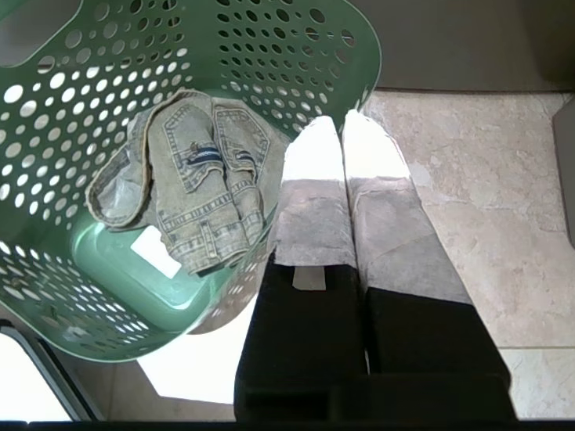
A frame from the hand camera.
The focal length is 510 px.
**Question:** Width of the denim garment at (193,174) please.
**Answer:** Probably around 19.9 centimetres.

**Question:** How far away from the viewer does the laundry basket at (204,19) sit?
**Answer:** Roughly 60.6 centimetres.

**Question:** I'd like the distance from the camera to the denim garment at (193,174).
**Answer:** It's 62.2 centimetres away.

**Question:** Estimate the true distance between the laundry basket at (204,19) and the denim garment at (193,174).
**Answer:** They're about 18.8 centimetres apart.

